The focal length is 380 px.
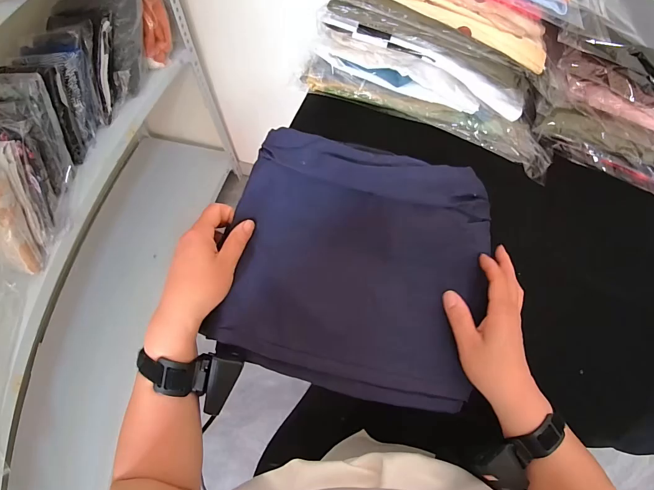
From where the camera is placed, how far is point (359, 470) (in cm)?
31.7

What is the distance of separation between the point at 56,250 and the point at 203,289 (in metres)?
0.447

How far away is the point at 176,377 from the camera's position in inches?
12.53

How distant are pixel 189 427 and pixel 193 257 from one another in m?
0.168

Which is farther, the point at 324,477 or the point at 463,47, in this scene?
the point at 463,47

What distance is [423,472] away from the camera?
0.314 meters

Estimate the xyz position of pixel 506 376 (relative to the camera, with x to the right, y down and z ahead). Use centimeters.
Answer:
(16.7, 12.5, 31.6)

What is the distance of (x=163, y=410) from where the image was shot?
310 mm

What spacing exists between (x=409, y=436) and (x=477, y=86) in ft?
1.600

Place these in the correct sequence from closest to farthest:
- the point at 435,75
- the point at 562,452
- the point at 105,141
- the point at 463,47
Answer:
the point at 562,452, the point at 463,47, the point at 435,75, the point at 105,141

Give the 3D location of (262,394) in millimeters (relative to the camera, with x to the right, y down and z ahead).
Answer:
(-190, 431, 1036)

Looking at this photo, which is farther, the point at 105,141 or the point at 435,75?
the point at 105,141

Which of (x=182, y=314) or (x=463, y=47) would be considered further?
(x=463, y=47)

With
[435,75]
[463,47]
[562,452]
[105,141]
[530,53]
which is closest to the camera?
[562,452]

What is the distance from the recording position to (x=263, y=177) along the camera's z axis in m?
0.389

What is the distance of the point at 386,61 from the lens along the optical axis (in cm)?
44.7

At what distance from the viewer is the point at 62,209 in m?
0.571

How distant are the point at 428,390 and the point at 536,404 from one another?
0.109 m

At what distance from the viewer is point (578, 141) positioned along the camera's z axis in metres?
0.445

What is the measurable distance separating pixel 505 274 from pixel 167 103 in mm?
1074

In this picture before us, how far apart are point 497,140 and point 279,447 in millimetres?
545

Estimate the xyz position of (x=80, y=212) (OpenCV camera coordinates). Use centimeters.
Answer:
(-46.8, -5.8, 61.4)

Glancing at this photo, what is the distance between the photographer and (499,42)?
0.363 meters
